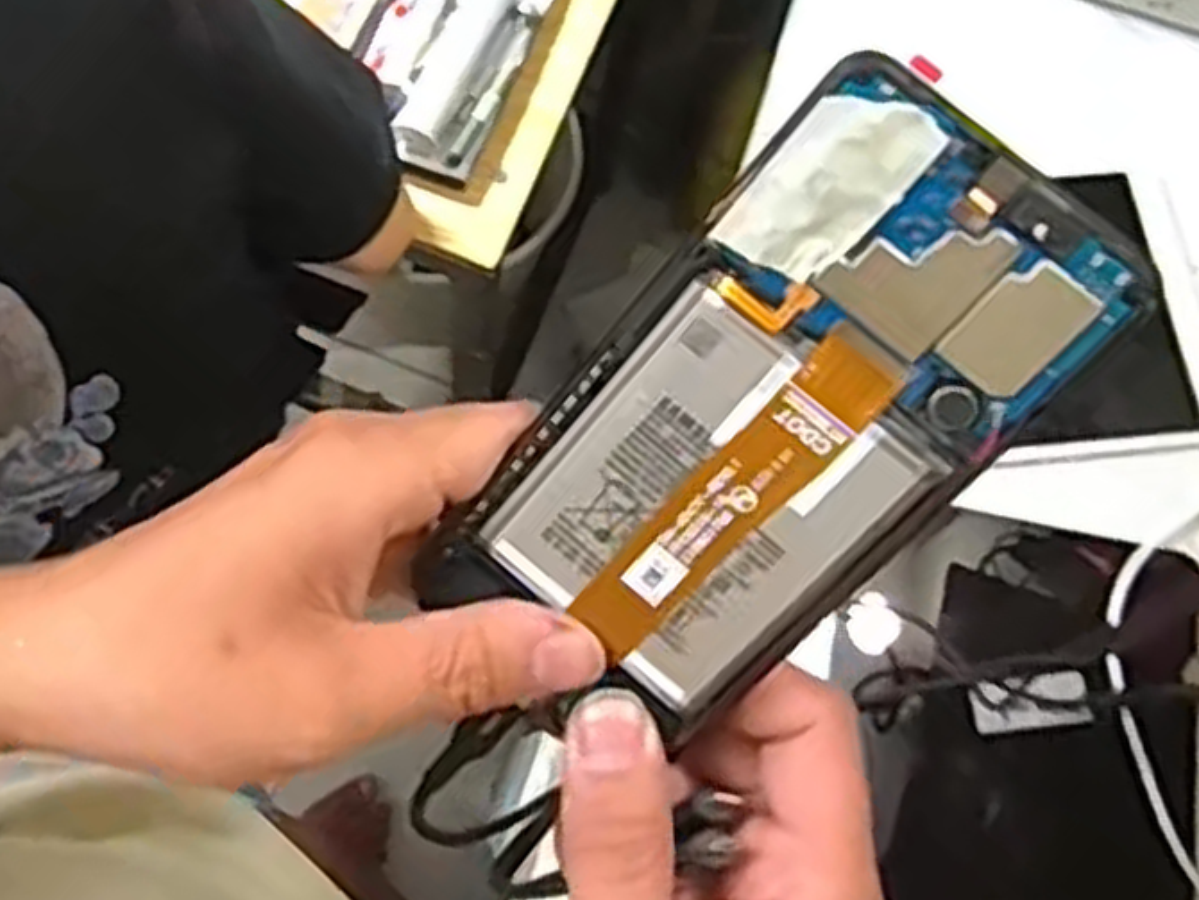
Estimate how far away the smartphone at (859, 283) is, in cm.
26.0
